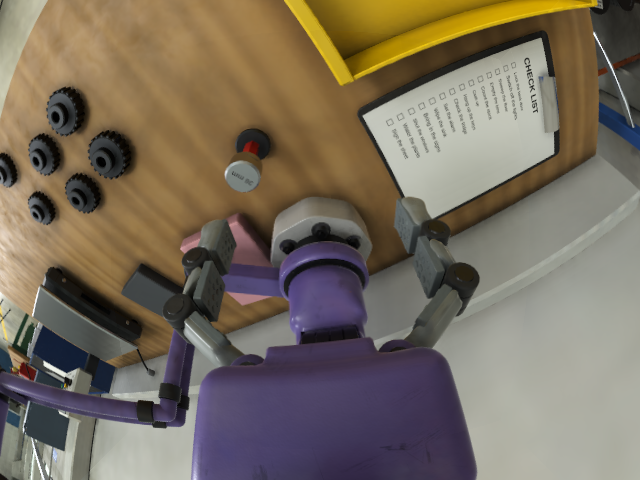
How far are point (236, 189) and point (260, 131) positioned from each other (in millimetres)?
87

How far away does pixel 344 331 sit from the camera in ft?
0.875

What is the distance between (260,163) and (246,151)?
0.034 m

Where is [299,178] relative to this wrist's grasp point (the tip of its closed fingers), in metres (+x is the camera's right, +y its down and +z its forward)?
(-0.024, -0.072, 0.218)

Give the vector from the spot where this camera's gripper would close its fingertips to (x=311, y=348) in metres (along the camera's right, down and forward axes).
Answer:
(0.001, 0.037, -0.067)

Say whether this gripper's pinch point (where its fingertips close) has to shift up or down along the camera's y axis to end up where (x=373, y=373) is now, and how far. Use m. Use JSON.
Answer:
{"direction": "down", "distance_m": 0.039}

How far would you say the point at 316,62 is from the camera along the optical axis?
0.805 ft

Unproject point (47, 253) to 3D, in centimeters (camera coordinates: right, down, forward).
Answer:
(-63.4, 3.1, 38.8)

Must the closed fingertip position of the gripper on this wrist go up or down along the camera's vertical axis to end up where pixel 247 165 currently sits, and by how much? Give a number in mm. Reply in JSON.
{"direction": "up", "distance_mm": 60}

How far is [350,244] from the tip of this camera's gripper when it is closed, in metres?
0.237

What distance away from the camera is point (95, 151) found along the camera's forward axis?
0.247m

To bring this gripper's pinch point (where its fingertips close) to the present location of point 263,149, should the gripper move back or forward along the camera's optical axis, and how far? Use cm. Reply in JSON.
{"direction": "forward", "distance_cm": 17.6}

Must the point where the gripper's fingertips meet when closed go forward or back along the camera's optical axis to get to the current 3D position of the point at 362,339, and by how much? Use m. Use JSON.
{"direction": "back", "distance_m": 0.066}

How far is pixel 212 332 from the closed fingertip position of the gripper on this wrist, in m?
0.072

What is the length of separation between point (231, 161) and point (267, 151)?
77 millimetres

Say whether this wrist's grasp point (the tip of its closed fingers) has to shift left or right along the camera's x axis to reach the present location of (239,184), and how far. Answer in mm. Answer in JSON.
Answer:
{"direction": "left", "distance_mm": 76}

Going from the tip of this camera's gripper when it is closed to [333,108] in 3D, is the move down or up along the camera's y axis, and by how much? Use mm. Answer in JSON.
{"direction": "up", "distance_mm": 144}

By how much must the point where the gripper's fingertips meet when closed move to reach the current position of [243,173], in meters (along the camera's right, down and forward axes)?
(-0.070, -0.054, 0.112)

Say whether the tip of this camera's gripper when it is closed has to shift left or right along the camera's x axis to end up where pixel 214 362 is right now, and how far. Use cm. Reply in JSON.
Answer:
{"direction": "left", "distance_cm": 3.1}

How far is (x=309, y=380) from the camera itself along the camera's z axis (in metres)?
0.053
